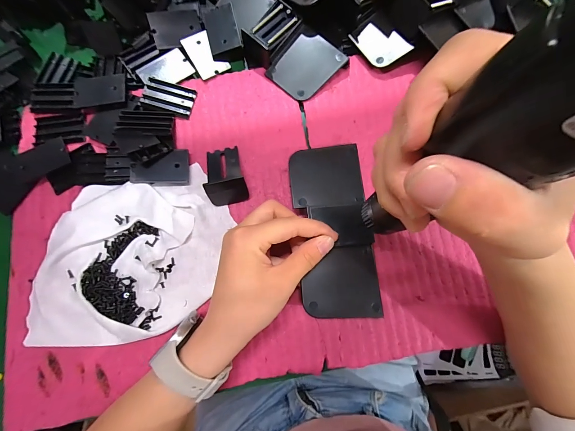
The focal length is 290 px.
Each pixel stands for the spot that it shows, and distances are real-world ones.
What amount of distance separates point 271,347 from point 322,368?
51mm

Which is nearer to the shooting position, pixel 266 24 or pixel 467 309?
pixel 467 309

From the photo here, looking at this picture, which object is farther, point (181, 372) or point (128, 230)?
point (128, 230)

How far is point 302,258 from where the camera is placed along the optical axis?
23.0cm

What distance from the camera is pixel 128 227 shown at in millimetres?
288

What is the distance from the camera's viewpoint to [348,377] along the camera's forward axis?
1.397 ft

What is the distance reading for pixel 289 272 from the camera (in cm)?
22.3

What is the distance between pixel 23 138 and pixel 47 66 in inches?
3.56

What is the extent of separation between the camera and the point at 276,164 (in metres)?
0.306

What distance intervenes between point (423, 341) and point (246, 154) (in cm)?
25.1

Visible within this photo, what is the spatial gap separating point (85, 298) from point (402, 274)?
301 millimetres

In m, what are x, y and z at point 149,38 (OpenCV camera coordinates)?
(-0.157, -0.201, 0.325)

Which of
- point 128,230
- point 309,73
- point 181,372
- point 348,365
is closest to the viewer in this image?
point 181,372

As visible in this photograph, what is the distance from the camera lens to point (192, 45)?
0.328 meters

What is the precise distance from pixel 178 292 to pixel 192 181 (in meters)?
0.112

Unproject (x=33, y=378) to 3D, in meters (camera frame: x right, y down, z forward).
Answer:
(-0.235, 0.150, 0.265)

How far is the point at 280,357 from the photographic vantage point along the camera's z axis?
0.860 feet

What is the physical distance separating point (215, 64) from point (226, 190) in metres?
0.154

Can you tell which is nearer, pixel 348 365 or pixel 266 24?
pixel 348 365

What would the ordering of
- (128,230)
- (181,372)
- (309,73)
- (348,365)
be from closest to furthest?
(181,372) → (348,365) → (128,230) → (309,73)

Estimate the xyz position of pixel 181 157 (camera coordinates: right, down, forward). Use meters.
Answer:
(-0.109, -0.060, 0.296)

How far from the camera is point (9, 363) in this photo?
0.874ft

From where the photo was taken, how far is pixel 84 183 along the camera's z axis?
0.948 feet
